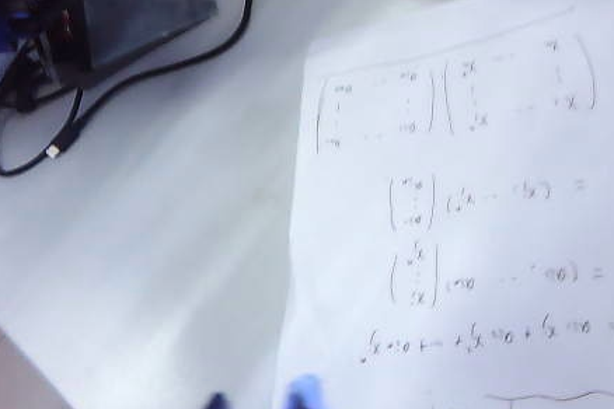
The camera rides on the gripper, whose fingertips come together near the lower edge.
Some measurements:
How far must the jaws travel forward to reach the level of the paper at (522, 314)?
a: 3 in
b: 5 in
b: 5 in
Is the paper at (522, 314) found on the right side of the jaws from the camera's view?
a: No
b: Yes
b: Yes
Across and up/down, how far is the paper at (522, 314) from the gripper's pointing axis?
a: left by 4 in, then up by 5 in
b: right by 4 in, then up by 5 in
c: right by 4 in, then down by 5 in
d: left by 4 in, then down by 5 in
c: right by 4 in, then down by 5 in
